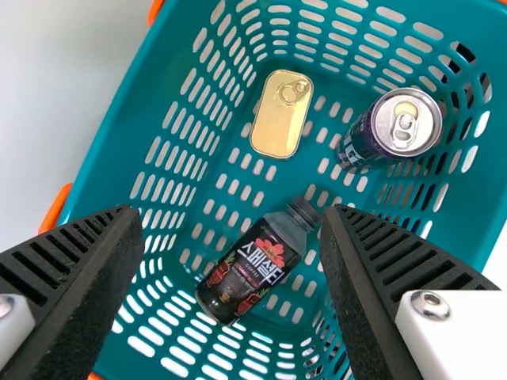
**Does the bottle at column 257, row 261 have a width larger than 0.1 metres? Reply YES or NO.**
NO

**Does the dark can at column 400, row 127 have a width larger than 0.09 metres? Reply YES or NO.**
NO

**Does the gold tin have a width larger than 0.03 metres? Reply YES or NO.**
YES

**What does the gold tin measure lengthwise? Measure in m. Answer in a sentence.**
I'd guess 0.101 metres.

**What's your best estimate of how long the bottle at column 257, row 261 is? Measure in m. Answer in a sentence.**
I'd put the bottle at column 257, row 261 at 0.161 metres.

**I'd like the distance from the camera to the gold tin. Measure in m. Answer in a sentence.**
It's about 0.350 metres away.

